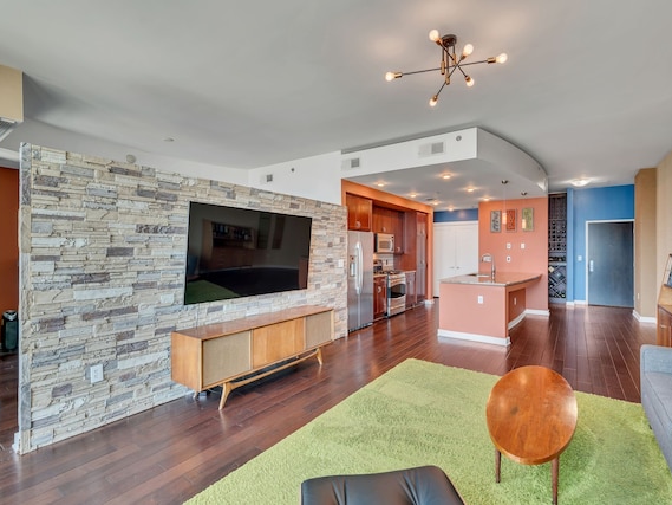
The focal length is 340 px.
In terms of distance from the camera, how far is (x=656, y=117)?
3.84 meters

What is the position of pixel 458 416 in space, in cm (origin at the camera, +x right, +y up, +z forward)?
(99, -132, 274)

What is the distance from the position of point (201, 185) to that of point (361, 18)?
2045mm

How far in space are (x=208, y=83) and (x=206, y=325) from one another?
2319 mm

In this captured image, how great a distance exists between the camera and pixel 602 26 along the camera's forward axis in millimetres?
2317

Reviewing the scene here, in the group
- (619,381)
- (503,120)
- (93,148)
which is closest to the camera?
(619,381)

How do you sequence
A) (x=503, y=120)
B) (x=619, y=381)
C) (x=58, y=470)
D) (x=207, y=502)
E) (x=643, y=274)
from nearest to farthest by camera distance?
(x=207, y=502)
(x=58, y=470)
(x=619, y=381)
(x=503, y=120)
(x=643, y=274)

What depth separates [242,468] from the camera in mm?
2148

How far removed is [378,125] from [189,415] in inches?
146

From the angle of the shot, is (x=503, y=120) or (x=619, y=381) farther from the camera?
(x=503, y=120)

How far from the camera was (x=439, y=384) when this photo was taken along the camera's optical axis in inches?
133

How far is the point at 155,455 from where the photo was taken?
2354mm

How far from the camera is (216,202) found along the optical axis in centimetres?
351

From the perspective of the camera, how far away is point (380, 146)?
504 centimetres

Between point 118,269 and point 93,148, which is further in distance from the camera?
point 93,148

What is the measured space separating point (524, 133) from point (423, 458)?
13.5 feet

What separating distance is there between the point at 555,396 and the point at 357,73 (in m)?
2.94

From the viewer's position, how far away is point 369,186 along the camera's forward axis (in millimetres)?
6110

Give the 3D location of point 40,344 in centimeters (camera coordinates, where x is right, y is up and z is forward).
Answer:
(-206, -64, 249)

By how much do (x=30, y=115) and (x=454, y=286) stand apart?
6.05 meters

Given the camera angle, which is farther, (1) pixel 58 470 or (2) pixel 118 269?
(2) pixel 118 269

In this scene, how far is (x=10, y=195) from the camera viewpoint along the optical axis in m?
4.86

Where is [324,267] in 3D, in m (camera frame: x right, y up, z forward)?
(-0.17, -0.22, 5.05)
